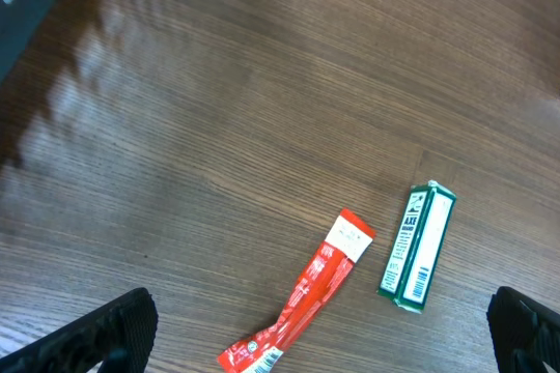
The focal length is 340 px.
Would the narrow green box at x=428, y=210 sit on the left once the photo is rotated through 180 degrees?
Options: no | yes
yes
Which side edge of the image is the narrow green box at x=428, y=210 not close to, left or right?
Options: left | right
left
